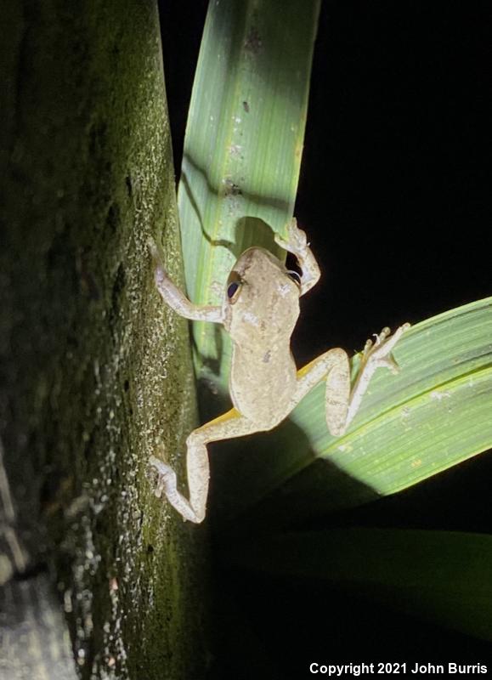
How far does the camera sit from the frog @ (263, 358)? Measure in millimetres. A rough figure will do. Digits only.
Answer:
154
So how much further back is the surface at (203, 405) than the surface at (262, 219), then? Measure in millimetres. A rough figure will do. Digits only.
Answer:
29
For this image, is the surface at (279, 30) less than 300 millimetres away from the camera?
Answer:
Yes.
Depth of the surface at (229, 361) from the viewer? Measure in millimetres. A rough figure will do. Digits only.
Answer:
158
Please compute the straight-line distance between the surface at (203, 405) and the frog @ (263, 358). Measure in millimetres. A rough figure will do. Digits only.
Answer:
22
